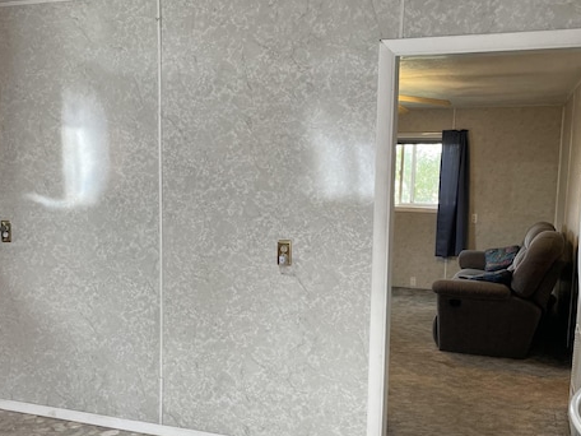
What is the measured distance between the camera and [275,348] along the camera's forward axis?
3222 millimetres

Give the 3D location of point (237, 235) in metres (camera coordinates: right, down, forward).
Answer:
(-0.27, 0.09, 3.26)

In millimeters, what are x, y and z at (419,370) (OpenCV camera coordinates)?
(969, 1144, 4879)

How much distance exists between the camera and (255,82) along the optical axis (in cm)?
318

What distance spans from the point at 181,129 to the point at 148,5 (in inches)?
25.7

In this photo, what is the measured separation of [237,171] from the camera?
3.24m

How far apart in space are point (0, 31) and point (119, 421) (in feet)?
7.50

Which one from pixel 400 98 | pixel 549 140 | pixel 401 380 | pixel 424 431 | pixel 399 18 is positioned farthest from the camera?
pixel 549 140

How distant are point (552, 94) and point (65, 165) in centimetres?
529

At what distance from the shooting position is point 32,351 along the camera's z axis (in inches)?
146

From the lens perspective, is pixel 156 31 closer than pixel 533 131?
Yes

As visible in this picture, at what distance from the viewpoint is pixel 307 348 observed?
10.4ft

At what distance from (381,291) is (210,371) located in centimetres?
100

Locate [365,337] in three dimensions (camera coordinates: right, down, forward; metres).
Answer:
(0.35, 0.57, 3.08)

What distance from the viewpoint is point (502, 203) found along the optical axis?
8039 millimetres

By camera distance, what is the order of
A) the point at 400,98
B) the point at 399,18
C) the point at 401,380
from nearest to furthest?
the point at 399,18 < the point at 401,380 < the point at 400,98

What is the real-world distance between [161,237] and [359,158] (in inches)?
44.1

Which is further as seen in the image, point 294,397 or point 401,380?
point 401,380

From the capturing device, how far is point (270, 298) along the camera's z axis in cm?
322

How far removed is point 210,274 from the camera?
3.31 meters

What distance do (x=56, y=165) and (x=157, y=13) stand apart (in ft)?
3.28

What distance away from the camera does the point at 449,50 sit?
9.46ft

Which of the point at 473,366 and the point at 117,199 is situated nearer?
the point at 117,199
